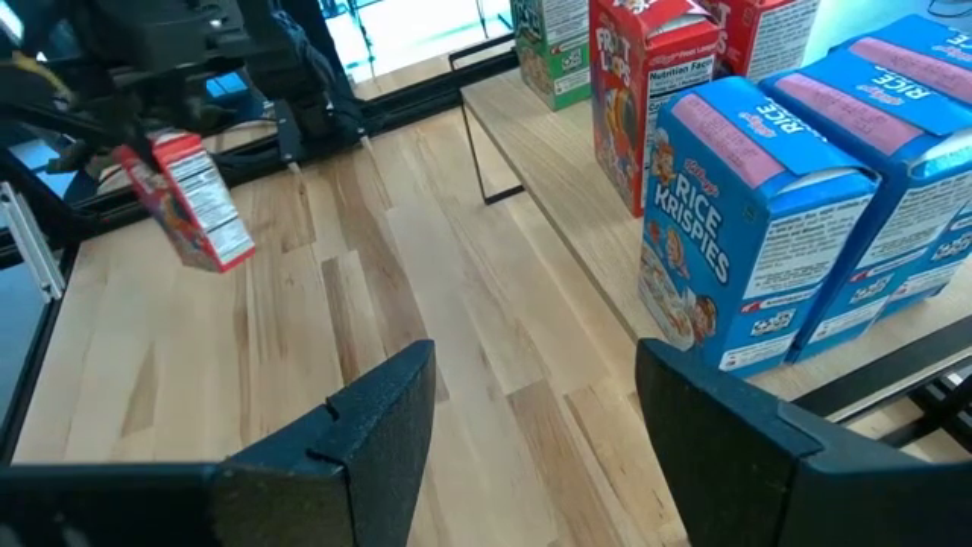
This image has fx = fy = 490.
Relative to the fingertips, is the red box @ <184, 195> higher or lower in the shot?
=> higher
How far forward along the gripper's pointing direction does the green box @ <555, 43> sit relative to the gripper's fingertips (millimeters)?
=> 324 millimeters
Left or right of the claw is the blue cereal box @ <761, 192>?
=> right
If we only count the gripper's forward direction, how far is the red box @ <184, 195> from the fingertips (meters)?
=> 0.317 meters
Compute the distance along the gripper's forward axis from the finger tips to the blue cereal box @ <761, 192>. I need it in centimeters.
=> 5.8 centimeters
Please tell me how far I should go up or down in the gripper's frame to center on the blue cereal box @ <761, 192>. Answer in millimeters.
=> 25 millimeters up
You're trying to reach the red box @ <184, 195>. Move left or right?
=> left
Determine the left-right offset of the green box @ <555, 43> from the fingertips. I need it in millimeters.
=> 35 millimeters to the right
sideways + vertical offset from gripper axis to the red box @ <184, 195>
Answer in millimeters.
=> 276 millimeters to the left and 28 millimeters down
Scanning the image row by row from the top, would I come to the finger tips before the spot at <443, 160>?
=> no
